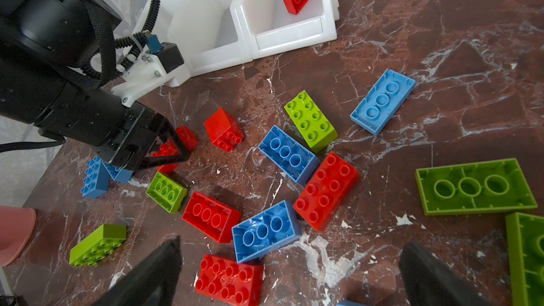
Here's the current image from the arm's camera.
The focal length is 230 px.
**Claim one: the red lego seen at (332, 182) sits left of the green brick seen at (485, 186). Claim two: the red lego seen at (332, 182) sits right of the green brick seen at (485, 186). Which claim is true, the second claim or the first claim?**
the first claim

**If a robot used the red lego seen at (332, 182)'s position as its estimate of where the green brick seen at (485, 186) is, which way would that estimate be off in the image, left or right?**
left

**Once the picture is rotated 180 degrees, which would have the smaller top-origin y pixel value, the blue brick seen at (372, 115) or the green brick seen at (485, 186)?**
the green brick

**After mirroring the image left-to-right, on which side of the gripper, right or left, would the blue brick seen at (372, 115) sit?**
left

